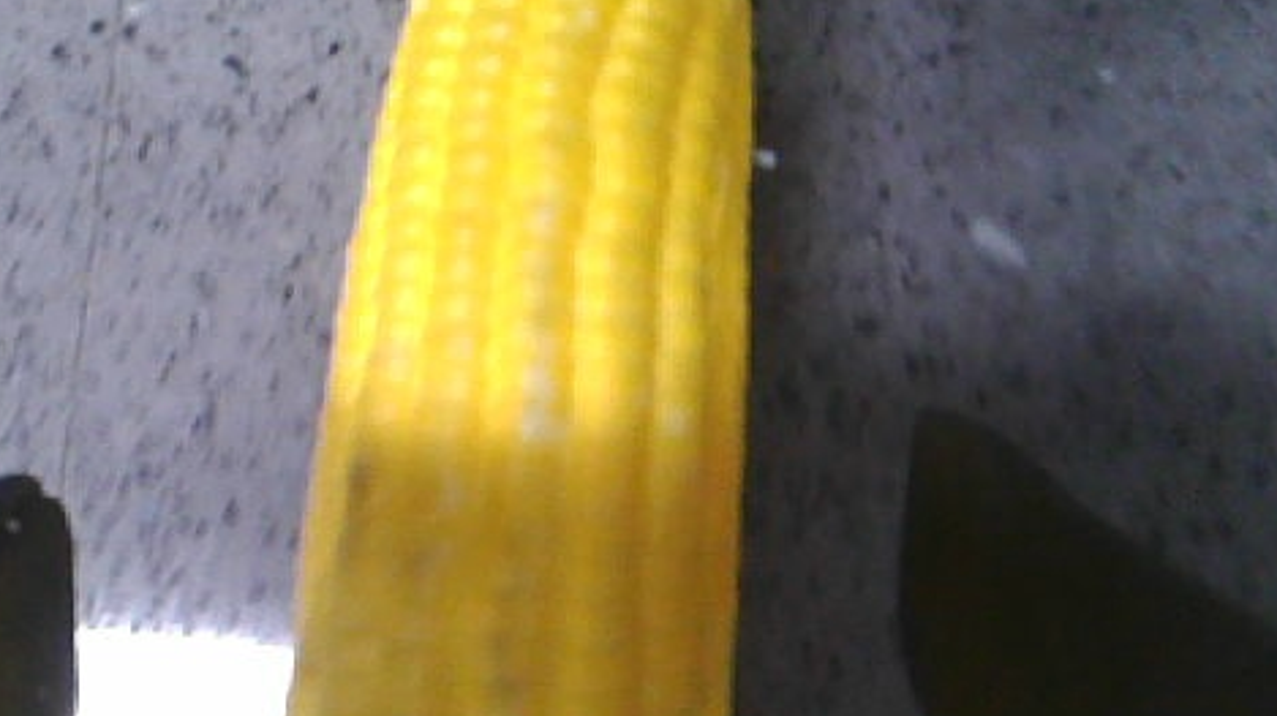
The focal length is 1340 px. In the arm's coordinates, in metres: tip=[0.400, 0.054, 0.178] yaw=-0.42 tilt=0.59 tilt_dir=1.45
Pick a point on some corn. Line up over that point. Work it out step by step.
Corn: at (513, 684)
Spot straight below the gripper: (530, 555)
Error right in the picture ≈ -0.001 m
Error up in the picture ≈ -0.012 m
Picture right, in the arm's axes = (cos(yaw), sin(yaw)) = (cos(-0.42), sin(-0.42)) = (0.913, -0.408)
Picture up, in the arm's axes = (-sin(yaw), cos(yaw)) = (0.408, 0.913)
Move = error right × picture right + error up × picture up = -0.001 × (0.913, -0.408) + (-0.012) × (0.408, 0.913) = (-0.006, -0.011) m
Target = tip + move = (0.400, 0.054) + (-0.006, -0.011) = (0.394, 0.043) m
Distance to move = √((-0.006)² + (-0.011)²) = 0.013 m
Lined up already (within 0.02 m)? 0.013 < 0.02, so yes
